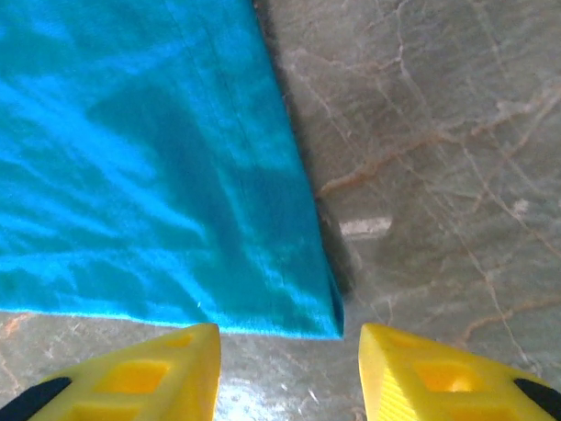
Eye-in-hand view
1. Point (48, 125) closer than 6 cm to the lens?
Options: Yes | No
No
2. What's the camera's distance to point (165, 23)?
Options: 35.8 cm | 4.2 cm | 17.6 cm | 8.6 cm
8.6 cm
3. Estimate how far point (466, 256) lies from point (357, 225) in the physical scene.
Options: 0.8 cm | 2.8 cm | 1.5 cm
2.8 cm
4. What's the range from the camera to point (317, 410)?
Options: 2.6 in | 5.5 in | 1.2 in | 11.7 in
5.5 in
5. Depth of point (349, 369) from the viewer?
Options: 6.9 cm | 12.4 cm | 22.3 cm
12.4 cm
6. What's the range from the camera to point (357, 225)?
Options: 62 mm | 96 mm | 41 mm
96 mm
